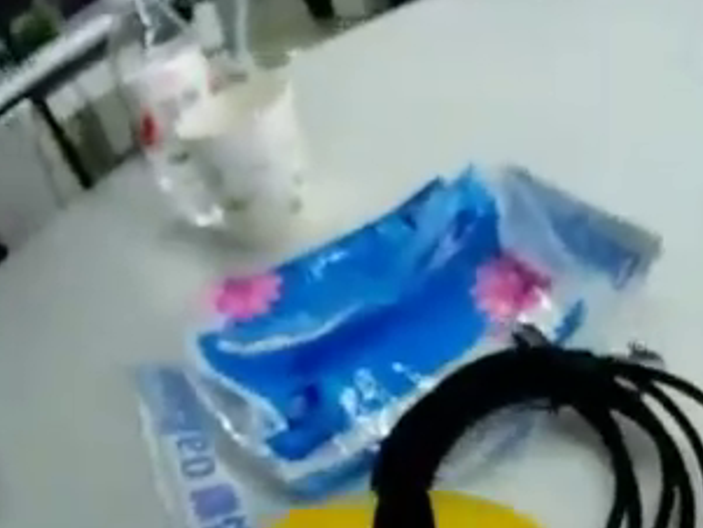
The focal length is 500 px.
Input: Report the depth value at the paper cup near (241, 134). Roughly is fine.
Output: In this image, the depth of the paper cup near (241, 134) is roughly 22 centimetres.
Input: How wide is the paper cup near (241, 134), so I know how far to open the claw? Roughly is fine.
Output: To fit around the paper cup near (241, 134), the fingers should spread 5 centimetres.
